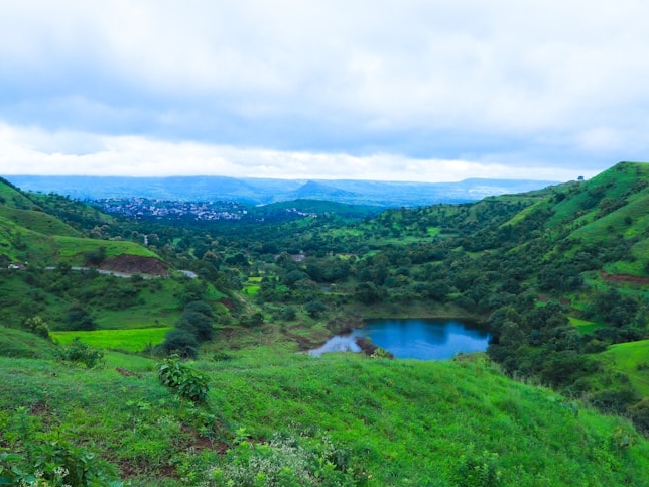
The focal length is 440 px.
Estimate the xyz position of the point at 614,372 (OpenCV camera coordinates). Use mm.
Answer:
(28661, 12667, 41974)

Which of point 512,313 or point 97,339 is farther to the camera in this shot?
point 512,313

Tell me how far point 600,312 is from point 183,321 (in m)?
58.3

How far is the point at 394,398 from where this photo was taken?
46.9 ft

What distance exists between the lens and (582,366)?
44.8m

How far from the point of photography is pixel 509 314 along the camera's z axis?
67.7 meters

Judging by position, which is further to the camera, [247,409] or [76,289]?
[76,289]

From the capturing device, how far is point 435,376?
1623 cm

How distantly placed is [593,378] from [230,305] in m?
50.9

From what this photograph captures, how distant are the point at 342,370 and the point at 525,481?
6.32m

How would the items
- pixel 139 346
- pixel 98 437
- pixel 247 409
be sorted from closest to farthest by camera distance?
pixel 98 437 < pixel 247 409 < pixel 139 346

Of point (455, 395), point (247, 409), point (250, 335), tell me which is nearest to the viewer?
point (247, 409)

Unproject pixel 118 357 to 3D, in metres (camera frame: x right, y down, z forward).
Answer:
(-11.61, 6.42, 27.13)

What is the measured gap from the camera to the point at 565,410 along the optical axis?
51.1 ft

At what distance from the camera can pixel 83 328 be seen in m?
58.7

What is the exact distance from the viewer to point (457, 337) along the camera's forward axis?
74.6m

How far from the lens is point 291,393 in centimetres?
1323

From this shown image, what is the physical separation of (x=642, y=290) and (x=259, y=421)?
7511cm

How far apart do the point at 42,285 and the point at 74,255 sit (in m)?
10.8

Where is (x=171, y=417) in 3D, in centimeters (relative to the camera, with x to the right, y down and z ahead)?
(-325, 376, 1031)

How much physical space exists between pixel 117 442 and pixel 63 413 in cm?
170

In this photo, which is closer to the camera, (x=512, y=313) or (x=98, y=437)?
(x=98, y=437)

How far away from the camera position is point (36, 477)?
5.68 m
